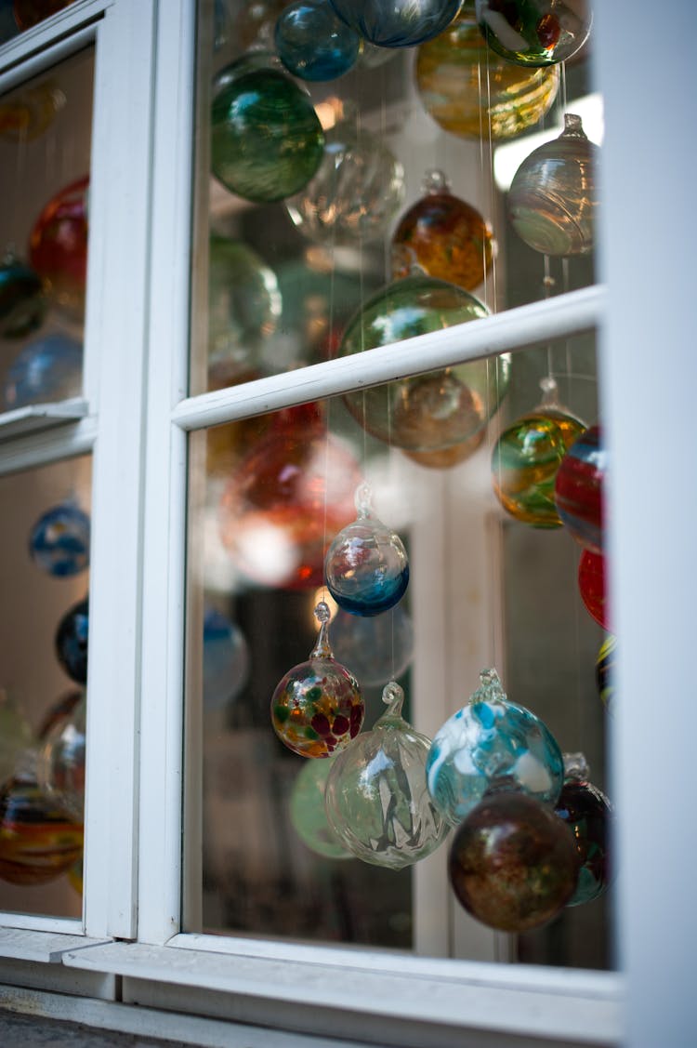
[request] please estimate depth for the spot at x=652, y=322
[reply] Close to 84.3 cm.
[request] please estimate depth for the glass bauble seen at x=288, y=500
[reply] Close to 129.2 cm.
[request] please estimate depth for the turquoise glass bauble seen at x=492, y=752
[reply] Close to 95.1 cm.
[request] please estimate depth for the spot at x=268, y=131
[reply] Close to 124.3 cm.
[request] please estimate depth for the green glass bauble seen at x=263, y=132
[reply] Close to 124.1 cm.
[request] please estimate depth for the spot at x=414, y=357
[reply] Close to 99.6 cm.
